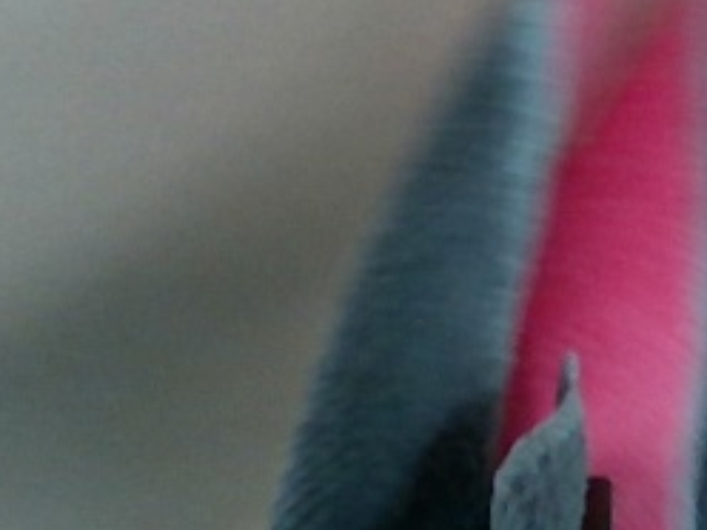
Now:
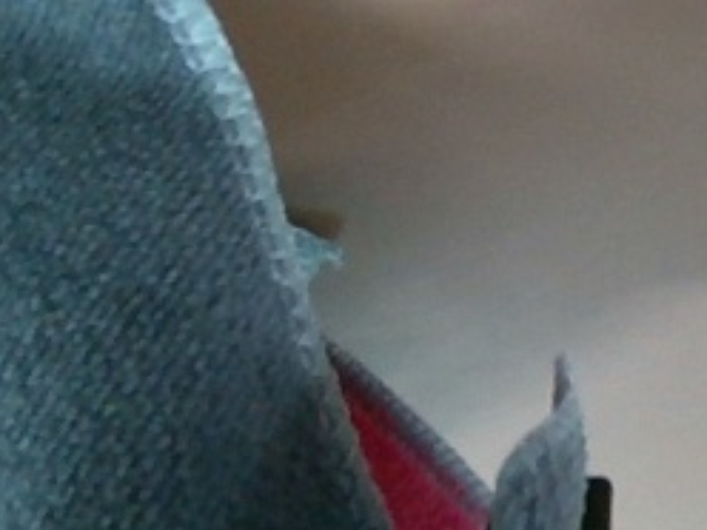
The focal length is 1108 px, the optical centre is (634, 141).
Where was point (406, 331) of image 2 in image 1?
out of view
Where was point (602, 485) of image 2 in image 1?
on the gripper
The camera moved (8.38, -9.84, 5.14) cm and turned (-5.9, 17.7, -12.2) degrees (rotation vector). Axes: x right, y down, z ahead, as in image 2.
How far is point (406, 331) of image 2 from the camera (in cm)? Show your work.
Match in image 1: out of view, so can't triangulate
Depth: about 23.4 cm
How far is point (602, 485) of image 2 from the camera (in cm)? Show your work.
Match in image 1: it moves with the camera, so can't triangulate
Depth: about 15.6 cm
